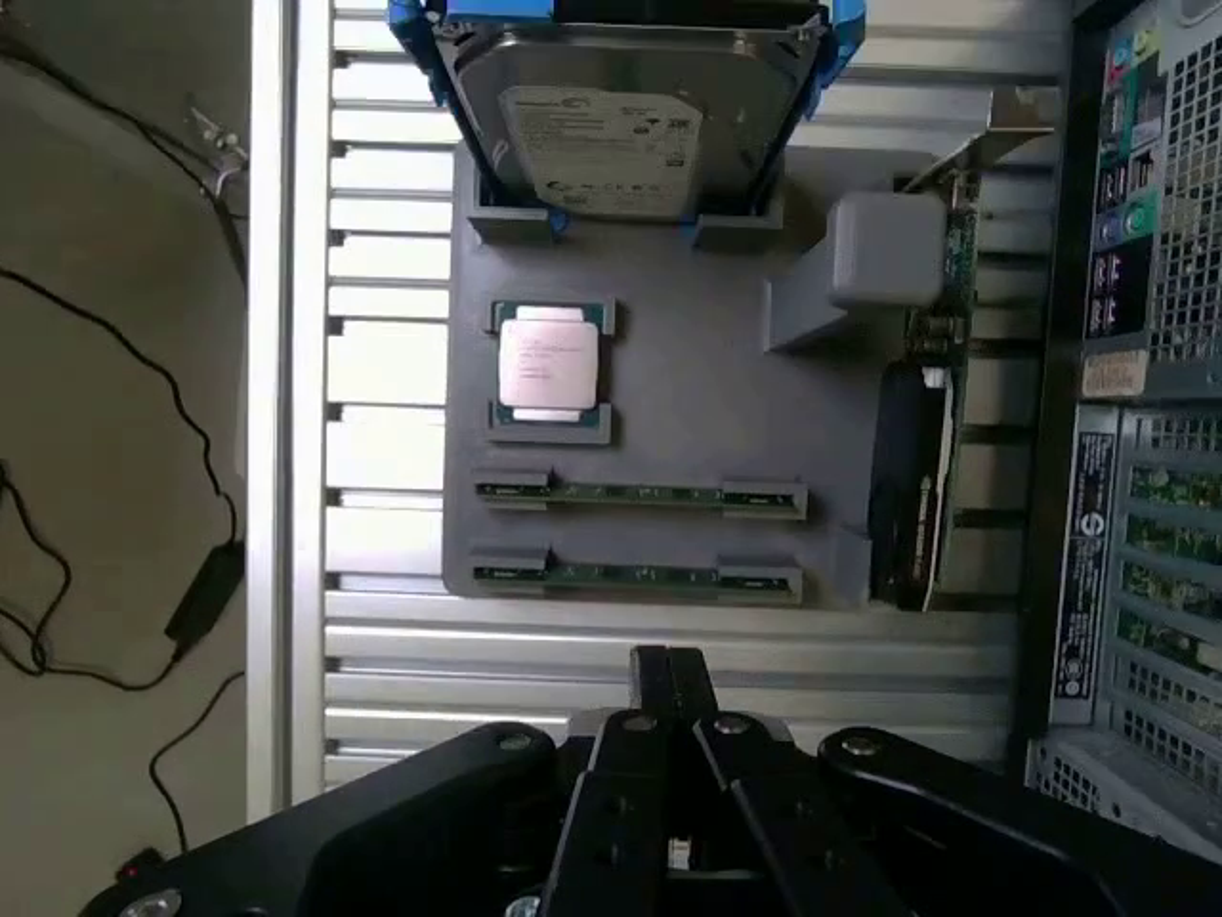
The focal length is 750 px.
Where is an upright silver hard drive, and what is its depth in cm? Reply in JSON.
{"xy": [632, 117], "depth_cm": 22.8}
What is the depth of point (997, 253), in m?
0.341
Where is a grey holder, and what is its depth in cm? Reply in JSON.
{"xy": [648, 362], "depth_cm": 33.8}
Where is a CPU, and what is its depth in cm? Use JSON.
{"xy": [554, 358], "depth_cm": 32.5}
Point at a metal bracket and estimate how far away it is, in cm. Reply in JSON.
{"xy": [997, 134], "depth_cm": 21.6}
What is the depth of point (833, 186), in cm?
33.3
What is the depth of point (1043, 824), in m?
0.085
